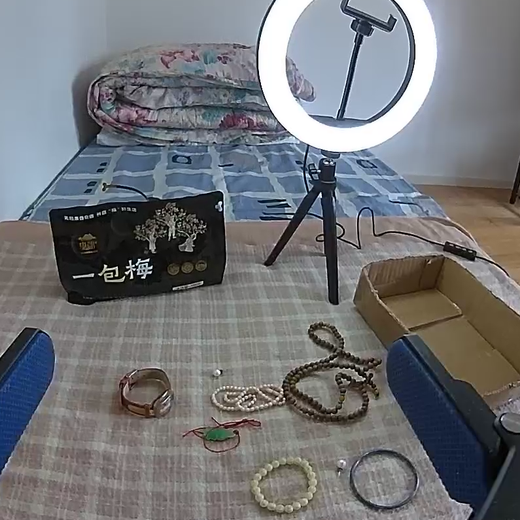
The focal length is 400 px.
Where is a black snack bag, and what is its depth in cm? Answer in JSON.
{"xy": [140, 249], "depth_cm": 53.8}
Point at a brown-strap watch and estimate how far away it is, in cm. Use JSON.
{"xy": [146, 393], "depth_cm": 40.3}
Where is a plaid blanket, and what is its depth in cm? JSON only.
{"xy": [110, 514], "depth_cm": 27.0}
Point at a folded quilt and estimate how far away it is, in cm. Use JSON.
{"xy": [189, 89], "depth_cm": 125.0}
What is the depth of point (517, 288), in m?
0.555
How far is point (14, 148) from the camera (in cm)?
79.0
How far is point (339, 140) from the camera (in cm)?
51.0
